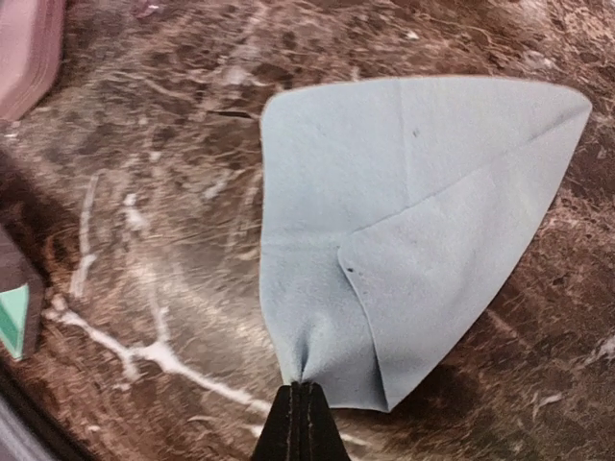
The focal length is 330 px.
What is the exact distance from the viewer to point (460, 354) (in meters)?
0.109

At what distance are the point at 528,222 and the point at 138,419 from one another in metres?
0.208

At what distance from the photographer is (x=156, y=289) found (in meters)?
0.141

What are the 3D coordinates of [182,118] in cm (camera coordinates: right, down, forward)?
(-5.3, -5.1, 13.8)

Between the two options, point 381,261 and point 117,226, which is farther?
point 117,226

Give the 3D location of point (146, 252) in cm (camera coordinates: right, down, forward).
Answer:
(-7.1, 1.0, 14.2)

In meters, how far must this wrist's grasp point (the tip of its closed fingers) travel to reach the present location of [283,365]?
0.030

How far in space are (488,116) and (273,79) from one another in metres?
0.088

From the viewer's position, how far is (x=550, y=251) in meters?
0.101

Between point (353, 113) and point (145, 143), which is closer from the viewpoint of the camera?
point (353, 113)

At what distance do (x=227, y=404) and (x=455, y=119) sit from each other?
15.2 cm

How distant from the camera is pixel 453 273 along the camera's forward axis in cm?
10.8

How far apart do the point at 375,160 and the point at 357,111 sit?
0.068ft

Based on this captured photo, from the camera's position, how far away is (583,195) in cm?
9.6

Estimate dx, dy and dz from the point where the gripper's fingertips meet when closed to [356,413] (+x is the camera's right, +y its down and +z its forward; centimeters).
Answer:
(2.3, 2.2, 2.5)

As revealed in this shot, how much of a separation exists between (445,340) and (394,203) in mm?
55

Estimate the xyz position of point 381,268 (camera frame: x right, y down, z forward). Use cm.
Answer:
(2.9, 1.3, 11.4)

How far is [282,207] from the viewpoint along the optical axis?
125 mm

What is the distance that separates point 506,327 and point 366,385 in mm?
59

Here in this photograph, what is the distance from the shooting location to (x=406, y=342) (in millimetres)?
112

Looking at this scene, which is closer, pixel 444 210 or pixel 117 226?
pixel 444 210

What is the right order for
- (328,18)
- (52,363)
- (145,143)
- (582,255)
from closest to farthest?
(582,255)
(328,18)
(145,143)
(52,363)

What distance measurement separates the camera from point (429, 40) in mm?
112

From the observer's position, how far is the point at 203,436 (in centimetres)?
13.6

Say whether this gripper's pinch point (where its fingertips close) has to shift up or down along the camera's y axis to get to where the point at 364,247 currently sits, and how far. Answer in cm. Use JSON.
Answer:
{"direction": "up", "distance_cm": 4.6}

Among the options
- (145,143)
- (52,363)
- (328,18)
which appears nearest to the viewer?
(328,18)

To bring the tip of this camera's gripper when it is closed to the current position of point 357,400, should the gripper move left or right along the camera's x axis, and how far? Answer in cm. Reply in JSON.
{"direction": "right", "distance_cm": 2.3}
